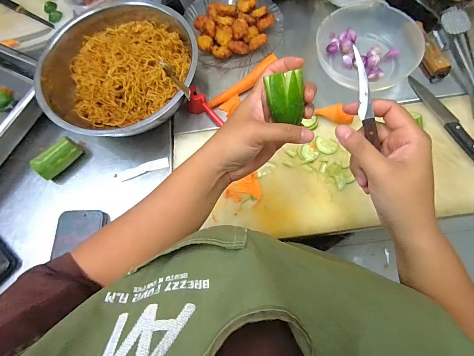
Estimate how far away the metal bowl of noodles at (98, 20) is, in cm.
50.2
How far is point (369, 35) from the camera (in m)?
0.494
